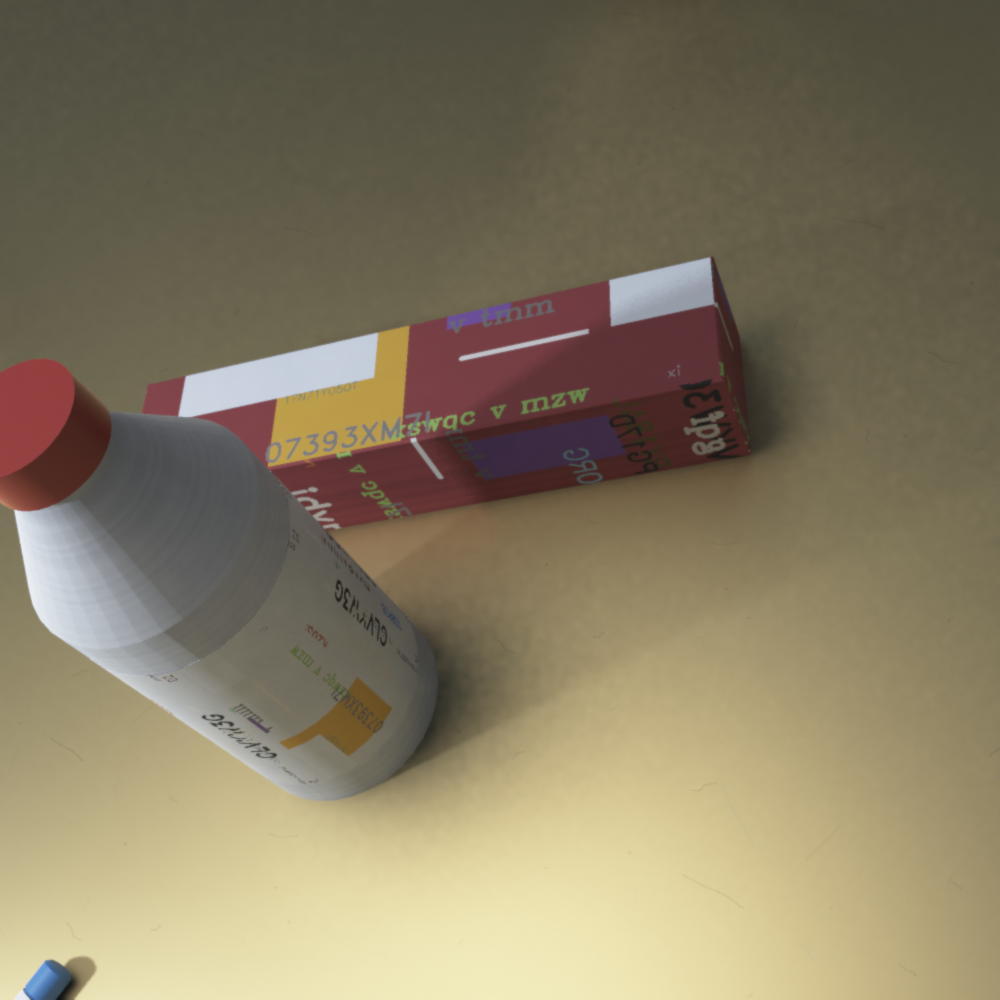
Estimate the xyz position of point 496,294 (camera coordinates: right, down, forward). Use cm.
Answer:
(-0.1, -7.2, 45.4)

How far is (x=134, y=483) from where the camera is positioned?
0.278 m

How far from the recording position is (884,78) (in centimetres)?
44.2

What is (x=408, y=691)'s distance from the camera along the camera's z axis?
36.3cm

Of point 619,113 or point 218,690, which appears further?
point 619,113

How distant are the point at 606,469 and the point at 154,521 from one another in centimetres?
15.4

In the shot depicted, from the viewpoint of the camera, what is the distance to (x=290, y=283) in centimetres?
49.5

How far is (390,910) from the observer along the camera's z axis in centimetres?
35.0

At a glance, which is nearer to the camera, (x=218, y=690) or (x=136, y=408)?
(x=218, y=690)

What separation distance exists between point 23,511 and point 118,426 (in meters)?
0.027

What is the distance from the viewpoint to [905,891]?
0.307 m

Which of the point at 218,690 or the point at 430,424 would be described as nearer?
the point at 218,690

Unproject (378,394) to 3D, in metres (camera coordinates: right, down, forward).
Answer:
(-0.037, -0.032, 0.394)

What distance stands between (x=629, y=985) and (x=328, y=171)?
1.112ft

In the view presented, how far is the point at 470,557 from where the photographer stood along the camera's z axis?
401mm

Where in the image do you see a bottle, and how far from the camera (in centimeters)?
[209,587], 28.7 centimeters

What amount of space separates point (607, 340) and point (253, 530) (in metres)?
0.129

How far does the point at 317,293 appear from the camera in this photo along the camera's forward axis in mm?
487
